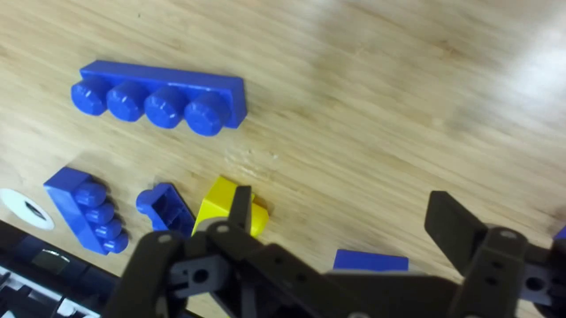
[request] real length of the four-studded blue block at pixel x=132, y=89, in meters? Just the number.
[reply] 0.13
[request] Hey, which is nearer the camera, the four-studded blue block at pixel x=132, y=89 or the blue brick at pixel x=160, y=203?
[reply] four-studded blue block
